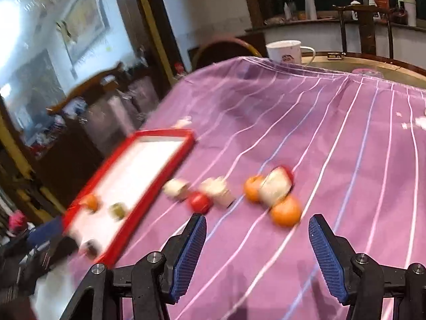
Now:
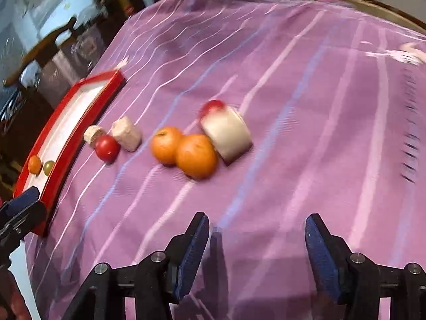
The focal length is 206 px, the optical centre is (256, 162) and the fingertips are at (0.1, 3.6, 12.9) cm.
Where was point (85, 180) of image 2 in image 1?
[169, 228]
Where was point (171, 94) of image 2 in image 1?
[252, 161]
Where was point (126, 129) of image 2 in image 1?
[224, 189]
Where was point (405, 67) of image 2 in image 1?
out of view
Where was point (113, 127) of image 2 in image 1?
[205, 185]
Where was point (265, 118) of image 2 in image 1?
[339, 185]
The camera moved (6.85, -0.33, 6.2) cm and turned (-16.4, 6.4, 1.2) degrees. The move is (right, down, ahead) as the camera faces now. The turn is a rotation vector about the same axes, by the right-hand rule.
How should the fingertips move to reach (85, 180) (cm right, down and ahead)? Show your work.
In image 1: (169, 228)
Lens distortion: too large to triangulate
Depth by eye ≈ 18.8 cm
Right of the camera ≈ -21.2 cm
Down from the camera ≈ 2.2 cm
From the fingertips = (right, down, depth) - fingertips = (-21.2, 2.2, 18.8) - (0.1, 3.6, 12.9) = (-21.3, -1.4, 5.9) cm
Is that point where the fingertips would close? no
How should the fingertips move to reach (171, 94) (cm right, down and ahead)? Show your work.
In image 1: (252, 161)
Lens distortion: too large to triangulate
Depth by eye ≈ 23.3 cm
Right of the camera ≈ -10.7 cm
Down from the camera ≈ -8.5 cm
From the fingertips = (right, down, depth) - fingertips = (-10.7, -8.5, 23.3) - (0.1, 3.6, 12.9) = (-10.8, -12.1, 10.4) cm
Is that point where the fingertips would close? no
